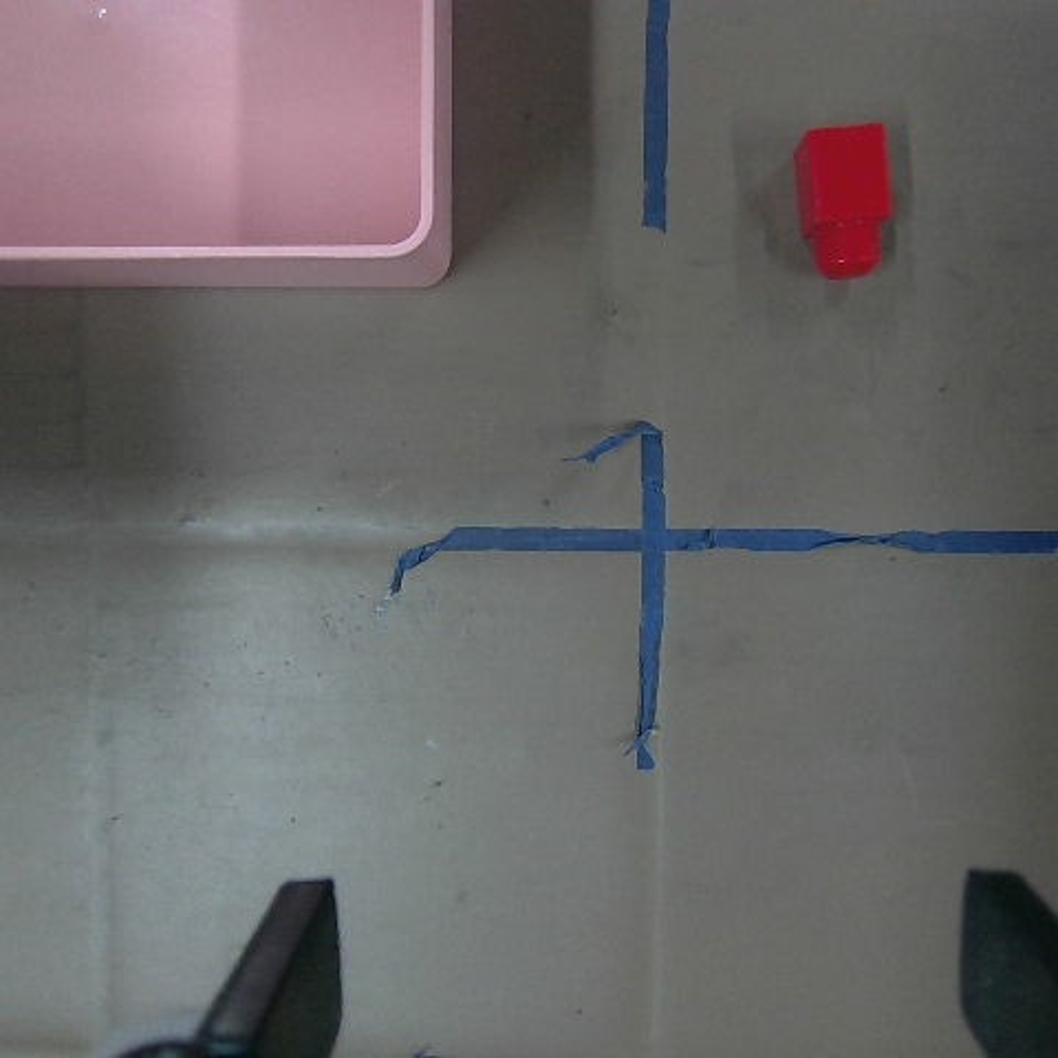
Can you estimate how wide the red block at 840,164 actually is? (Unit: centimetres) 3.6 centimeters.
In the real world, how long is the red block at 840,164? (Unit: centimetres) 5.9 centimeters.
